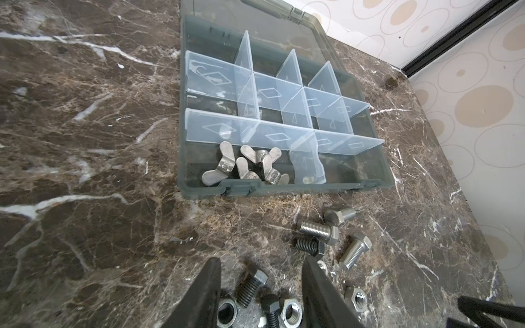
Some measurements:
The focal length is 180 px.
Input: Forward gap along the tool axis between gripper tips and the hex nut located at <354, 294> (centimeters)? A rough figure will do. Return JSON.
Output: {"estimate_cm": 7}
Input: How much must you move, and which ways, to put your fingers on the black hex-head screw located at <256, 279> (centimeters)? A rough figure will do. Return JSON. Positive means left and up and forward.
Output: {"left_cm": 0, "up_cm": -8, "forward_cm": 5}
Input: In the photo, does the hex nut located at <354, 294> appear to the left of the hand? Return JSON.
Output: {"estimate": false}
